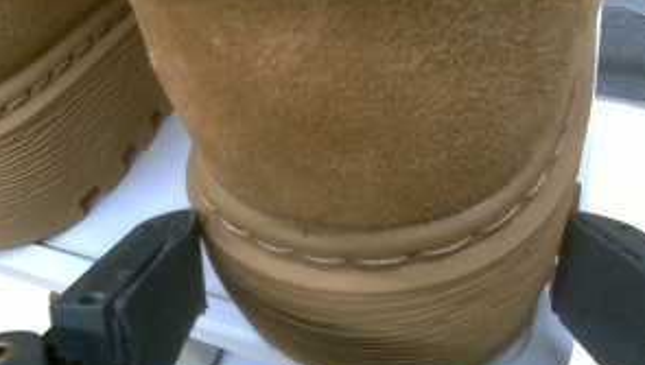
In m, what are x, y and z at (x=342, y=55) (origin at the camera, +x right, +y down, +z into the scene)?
(0.003, -0.016, 0.062)

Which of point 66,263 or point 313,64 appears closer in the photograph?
point 313,64

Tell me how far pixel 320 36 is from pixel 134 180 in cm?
11.8

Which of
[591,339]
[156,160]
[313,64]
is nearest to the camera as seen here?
[313,64]

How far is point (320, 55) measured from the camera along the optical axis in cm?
6.2

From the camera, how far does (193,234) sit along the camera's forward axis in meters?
0.088

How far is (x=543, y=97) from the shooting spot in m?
0.072

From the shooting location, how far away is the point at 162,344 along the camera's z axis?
0.248ft

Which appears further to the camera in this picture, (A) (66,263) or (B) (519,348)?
(A) (66,263)

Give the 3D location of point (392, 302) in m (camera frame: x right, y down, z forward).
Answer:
(0.011, 0.018, 0.071)

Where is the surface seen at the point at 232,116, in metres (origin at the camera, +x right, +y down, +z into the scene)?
(-0.014, -0.010, 0.074)

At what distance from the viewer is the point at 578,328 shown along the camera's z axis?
87mm

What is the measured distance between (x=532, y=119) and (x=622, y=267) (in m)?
0.029

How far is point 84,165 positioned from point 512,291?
126mm

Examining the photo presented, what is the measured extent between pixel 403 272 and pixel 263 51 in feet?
0.121

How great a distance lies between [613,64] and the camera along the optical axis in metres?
1.203

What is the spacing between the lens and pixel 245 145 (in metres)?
0.077

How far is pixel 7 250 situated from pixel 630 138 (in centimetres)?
36.5

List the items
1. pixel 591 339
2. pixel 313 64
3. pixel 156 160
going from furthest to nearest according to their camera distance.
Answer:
pixel 156 160 > pixel 591 339 > pixel 313 64

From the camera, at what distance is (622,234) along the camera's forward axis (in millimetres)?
80

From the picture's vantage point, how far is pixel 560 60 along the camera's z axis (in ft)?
0.226

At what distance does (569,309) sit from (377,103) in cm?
5.8
